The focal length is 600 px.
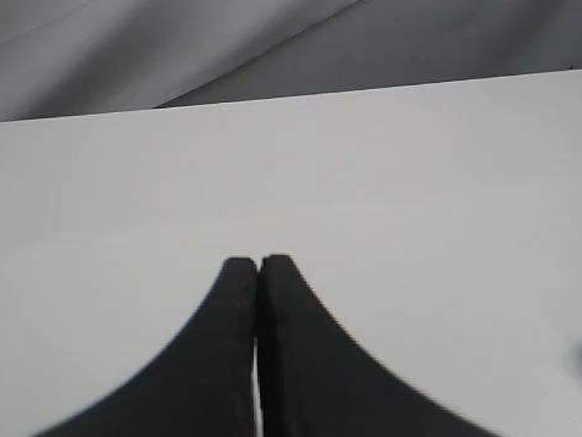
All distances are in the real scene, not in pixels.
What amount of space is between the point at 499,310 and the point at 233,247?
0.189m

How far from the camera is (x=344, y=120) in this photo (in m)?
0.634

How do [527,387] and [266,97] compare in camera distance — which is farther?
[266,97]

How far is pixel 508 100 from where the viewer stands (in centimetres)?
65.3

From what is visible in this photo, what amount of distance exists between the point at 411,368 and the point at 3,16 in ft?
2.414

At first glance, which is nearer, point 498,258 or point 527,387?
point 527,387

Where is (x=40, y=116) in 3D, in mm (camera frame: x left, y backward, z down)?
(379, -884, -154)

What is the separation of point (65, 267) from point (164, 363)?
39.7 centimetres

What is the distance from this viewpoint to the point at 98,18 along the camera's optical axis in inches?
33.07

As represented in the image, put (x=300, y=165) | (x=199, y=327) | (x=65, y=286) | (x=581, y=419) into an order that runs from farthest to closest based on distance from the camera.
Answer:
(x=300, y=165) > (x=65, y=286) > (x=581, y=419) > (x=199, y=327)

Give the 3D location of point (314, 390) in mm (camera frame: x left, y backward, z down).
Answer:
(-3, -72, 20)

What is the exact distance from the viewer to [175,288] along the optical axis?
422 mm

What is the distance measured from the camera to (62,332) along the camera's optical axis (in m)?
0.391

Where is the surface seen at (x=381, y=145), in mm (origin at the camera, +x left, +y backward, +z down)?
(-87, -581, -70)

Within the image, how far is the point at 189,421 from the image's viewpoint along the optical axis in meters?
0.063

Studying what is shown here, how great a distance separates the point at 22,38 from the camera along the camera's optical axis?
2.689ft

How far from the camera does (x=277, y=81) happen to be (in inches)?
38.88

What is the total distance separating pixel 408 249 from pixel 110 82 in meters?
0.616

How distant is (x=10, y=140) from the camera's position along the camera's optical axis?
0.623 m

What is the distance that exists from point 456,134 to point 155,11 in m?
0.504

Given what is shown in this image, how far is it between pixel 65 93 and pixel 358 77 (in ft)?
1.591

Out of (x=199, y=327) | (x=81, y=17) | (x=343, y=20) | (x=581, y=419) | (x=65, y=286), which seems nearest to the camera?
(x=199, y=327)
